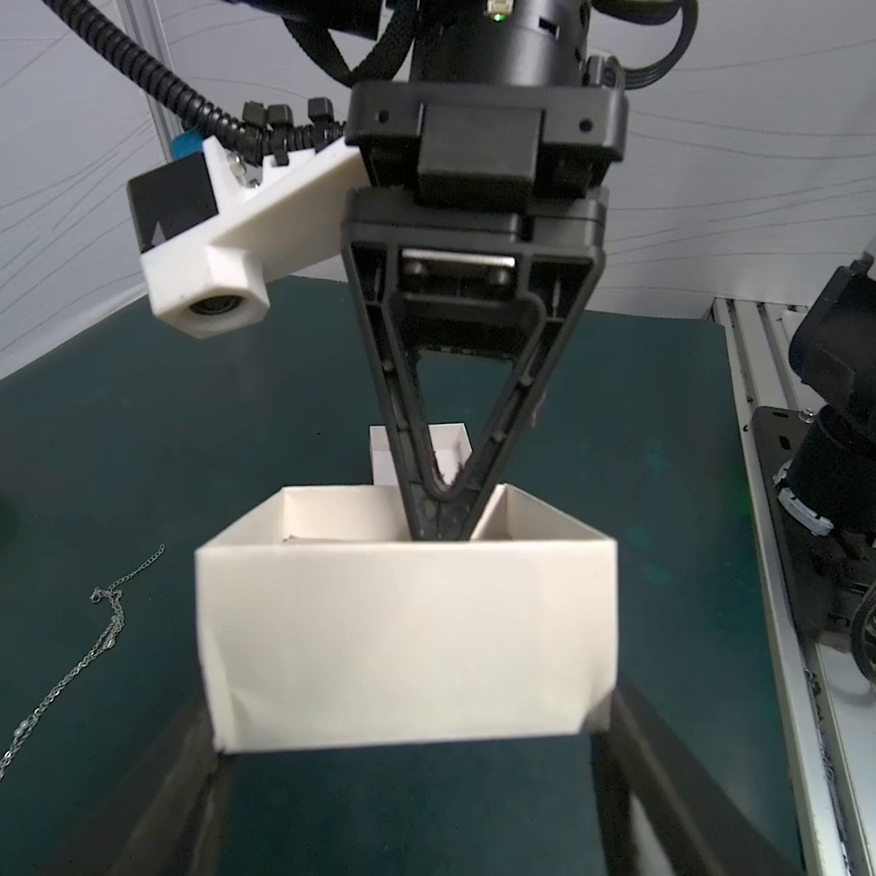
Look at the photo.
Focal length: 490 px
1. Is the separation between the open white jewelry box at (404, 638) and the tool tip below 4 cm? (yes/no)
Yes
